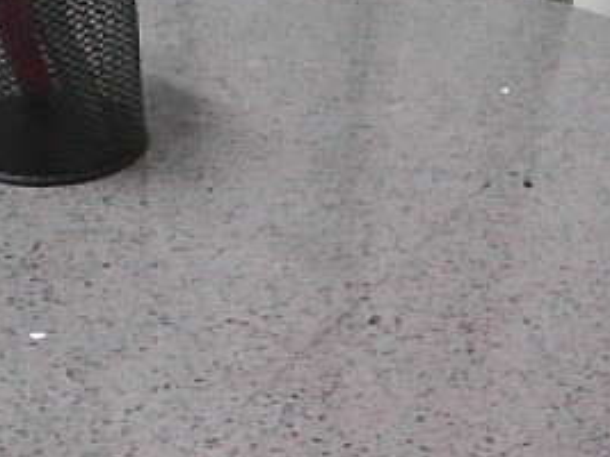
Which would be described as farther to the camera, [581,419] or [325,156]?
[325,156]

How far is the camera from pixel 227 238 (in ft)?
1.52

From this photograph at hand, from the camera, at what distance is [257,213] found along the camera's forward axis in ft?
1.58

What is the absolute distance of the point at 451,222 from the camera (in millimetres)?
482

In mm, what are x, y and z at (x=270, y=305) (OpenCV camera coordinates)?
(-13, 29, 426)

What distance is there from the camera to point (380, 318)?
421 mm

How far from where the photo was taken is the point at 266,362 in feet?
1.31

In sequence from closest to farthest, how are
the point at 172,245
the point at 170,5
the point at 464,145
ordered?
the point at 172,245 < the point at 464,145 < the point at 170,5

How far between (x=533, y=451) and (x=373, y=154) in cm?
20.6

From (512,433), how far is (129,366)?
0.13 meters

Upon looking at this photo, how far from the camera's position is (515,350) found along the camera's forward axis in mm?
407

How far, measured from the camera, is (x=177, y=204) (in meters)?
0.49

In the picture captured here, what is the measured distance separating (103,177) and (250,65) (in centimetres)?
13.7

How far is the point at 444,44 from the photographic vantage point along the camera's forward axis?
2.098 ft

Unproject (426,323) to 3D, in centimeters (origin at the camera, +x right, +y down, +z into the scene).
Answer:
(4.5, 3.6, 41.9)

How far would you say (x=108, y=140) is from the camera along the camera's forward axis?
1.636 ft

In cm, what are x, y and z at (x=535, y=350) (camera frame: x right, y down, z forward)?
(8.5, 4.5, 40.7)

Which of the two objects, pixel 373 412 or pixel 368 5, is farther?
pixel 368 5

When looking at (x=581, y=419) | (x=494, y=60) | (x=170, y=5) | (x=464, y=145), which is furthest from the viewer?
(x=170, y=5)

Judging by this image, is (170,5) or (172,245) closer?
(172,245)

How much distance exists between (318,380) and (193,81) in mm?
243

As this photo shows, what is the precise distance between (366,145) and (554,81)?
0.430 ft

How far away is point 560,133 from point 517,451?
23.7cm
